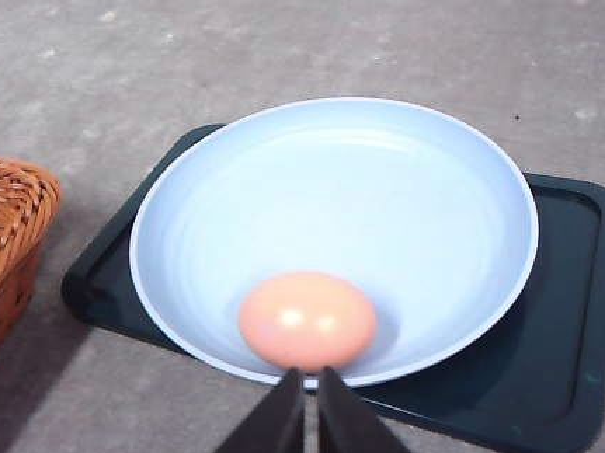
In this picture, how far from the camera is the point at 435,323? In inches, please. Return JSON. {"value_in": 11.3}
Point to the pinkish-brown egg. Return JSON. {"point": [308, 320]}
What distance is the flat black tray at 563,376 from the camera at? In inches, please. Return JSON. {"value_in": 10.5}
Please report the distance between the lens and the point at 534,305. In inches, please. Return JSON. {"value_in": 11.6}
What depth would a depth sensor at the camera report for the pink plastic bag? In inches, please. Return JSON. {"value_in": null}
